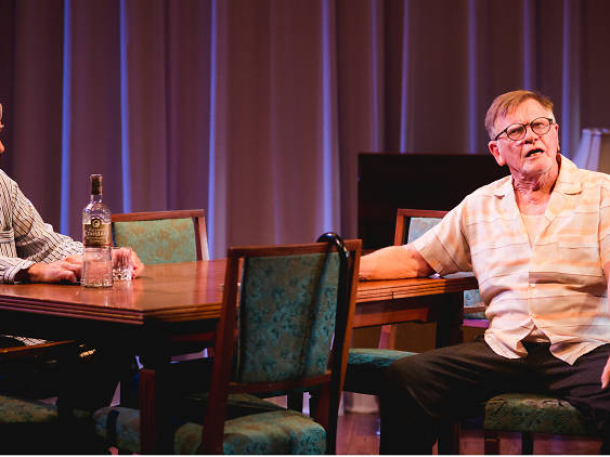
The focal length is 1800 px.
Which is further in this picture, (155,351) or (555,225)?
(555,225)

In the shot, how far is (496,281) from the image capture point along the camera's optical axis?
17.8ft

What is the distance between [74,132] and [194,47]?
858mm

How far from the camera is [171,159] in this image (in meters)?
10.1

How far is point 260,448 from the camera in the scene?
4199 millimetres

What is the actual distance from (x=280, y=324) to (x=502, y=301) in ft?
4.31

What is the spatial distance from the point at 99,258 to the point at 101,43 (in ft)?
16.9

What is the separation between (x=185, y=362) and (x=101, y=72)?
14.9 ft

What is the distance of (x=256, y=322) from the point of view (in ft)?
13.7

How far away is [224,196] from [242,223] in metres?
0.23

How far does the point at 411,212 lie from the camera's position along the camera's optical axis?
24.5 feet

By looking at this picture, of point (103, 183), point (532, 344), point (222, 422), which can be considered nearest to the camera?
point (222, 422)

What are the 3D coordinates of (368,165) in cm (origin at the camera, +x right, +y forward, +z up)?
(33, 927, 33)

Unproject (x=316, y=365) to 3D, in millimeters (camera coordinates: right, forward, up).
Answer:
(30, 4492, -343)

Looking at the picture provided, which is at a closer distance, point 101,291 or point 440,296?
point 101,291

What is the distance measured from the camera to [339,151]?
33.4 feet

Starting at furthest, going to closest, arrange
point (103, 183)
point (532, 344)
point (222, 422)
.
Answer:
1. point (103, 183)
2. point (532, 344)
3. point (222, 422)

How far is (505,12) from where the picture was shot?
10.1 m

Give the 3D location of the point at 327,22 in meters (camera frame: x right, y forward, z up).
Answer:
(0.13, 10.04, 1.15)

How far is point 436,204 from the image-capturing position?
921 centimetres

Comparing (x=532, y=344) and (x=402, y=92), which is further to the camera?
(x=402, y=92)

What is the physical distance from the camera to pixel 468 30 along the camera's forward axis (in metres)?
10.1

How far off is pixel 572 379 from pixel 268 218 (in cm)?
527
